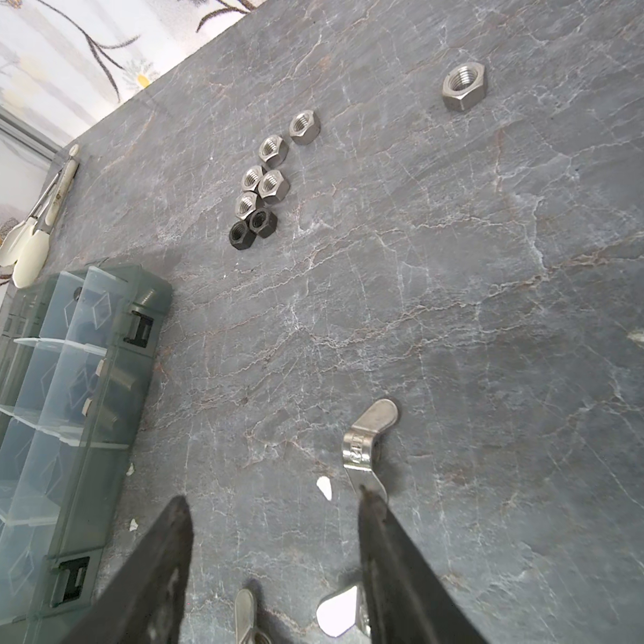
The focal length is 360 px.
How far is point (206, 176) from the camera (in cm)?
38.9
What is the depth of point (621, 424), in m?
0.150
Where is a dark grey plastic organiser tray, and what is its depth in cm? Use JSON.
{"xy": [57, 454], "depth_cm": 32.2}
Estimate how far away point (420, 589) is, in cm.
6.5
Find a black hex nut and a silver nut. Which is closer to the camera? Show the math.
Black hex nut: at (239, 235), depth ≈ 32.0 cm
Silver nut: at (465, 86), depth ≈ 23.4 cm
Compare the depths: 23.4 < 32.0
Answer: silver nut
